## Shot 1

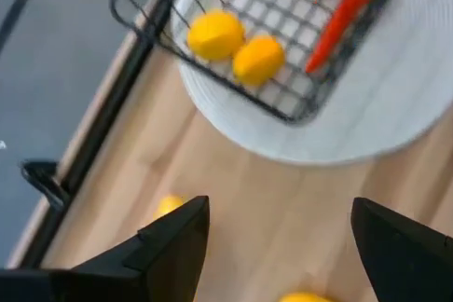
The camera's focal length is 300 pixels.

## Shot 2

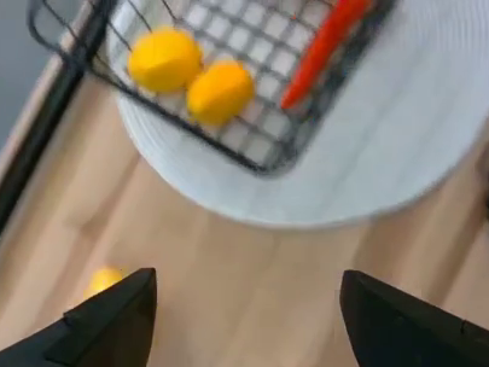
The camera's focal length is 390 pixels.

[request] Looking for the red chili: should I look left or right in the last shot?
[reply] right
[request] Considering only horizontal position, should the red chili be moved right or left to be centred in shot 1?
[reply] left
